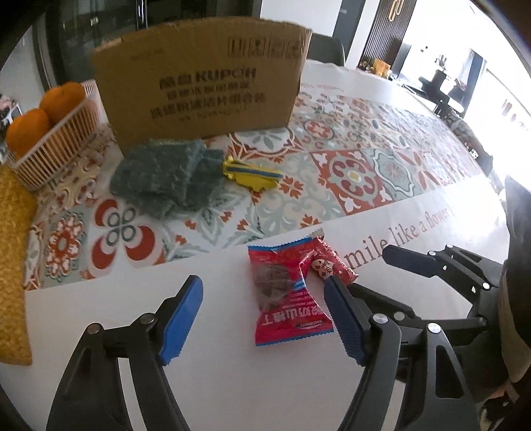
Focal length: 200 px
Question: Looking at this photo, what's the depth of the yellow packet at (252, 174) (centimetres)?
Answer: 18.5 cm.

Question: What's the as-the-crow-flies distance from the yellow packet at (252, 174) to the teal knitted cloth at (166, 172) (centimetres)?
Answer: 8.2 cm.

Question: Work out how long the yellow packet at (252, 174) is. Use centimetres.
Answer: 5.6 cm.

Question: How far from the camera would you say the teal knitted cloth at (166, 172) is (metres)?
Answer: 0.173 m.

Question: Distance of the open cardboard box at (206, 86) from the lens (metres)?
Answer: 0.173 m.

